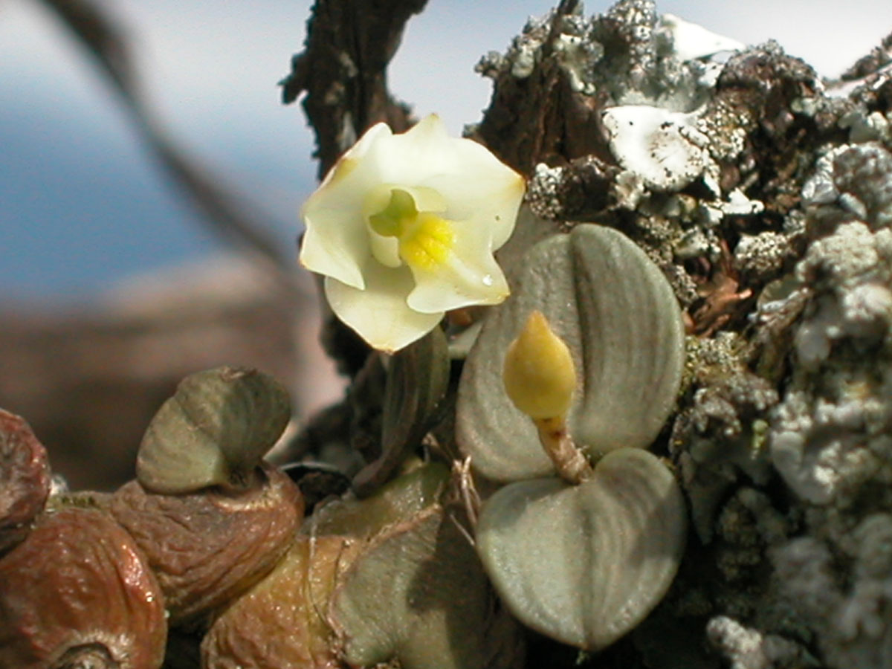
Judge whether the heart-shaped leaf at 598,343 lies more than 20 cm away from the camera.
no
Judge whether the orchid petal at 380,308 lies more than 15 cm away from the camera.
no
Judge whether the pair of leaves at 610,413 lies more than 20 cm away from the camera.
no
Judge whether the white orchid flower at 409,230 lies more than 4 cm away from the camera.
yes
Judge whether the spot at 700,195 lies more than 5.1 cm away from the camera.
yes
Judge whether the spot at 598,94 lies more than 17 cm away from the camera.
no
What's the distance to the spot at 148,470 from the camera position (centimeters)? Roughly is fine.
10 cm
